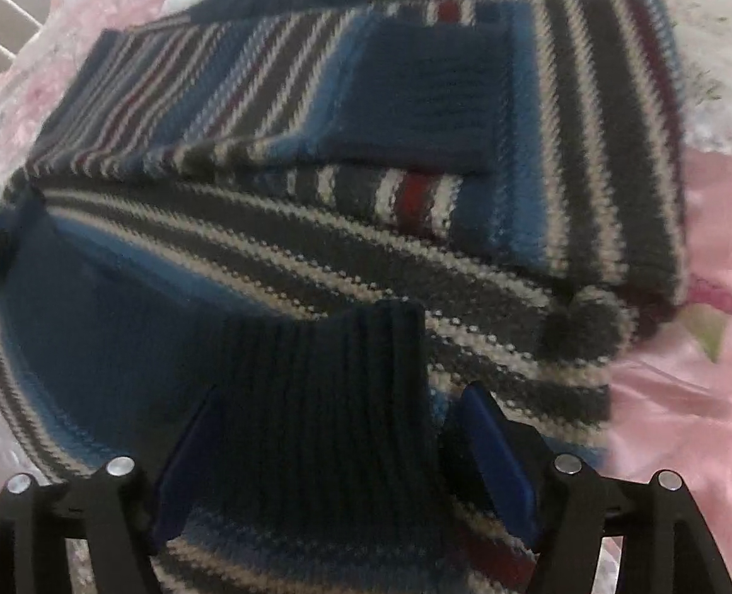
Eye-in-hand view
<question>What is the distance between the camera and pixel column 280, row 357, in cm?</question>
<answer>14.8 cm</answer>
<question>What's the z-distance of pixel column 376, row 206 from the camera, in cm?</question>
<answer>15.4 cm</answer>
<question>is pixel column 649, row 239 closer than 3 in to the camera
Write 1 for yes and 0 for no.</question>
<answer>0</answer>
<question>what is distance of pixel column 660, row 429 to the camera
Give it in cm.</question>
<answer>9.7 cm</answer>
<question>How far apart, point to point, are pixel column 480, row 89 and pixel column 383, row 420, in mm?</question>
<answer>145 mm</answer>
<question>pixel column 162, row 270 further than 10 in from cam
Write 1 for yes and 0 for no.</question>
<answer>0</answer>
